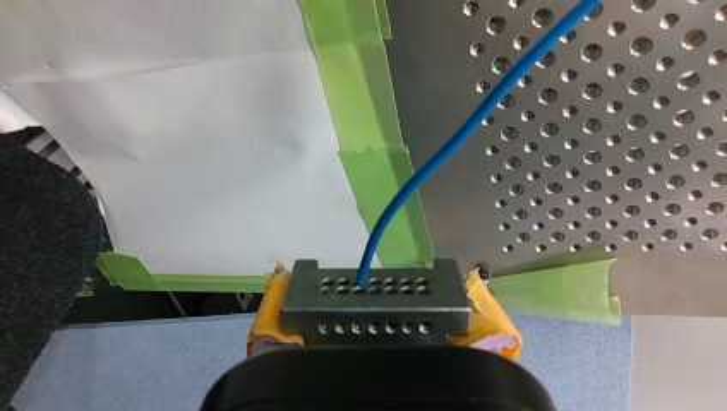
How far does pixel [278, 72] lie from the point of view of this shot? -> The z-distance from the camera to pixel [278, 72] is 29.1 centimetres.
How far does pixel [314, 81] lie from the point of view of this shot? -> The z-distance from the camera to pixel [314, 81] is 28.8 centimetres.
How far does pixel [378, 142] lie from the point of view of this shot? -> The z-distance from the camera to pixel [378, 142] is 30.6 centimetres.
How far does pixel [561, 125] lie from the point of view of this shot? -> The z-distance from the camera to pixel [561, 125] is 26.9 centimetres.
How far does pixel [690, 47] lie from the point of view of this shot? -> The z-distance from the camera to pixel [690, 47] is 22.7 centimetres.
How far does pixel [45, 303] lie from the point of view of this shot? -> The z-distance from the camera to pixel [45, 303] is 39.6 centimetres.
